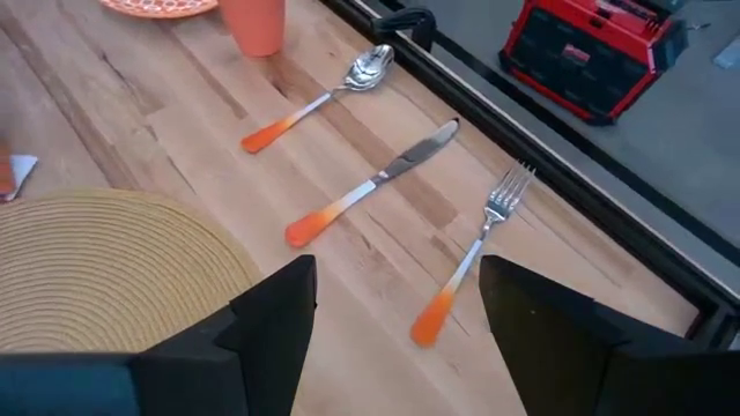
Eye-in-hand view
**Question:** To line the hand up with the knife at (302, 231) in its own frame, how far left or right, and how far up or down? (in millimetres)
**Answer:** 72 mm left and 86 mm down.

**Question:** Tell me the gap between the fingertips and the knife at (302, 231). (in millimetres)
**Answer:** 250 mm.

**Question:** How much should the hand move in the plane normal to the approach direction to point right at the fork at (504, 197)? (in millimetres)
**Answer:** 127 mm right and 67 mm down.

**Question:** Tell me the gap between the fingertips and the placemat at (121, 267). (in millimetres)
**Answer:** 307 mm.

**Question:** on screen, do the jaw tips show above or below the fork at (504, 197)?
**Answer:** Below.

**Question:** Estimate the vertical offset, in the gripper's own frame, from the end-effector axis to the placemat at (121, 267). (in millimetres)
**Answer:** 103 mm down.

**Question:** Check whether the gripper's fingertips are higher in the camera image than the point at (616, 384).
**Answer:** Yes.

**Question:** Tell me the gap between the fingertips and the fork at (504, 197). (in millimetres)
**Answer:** 303 mm.

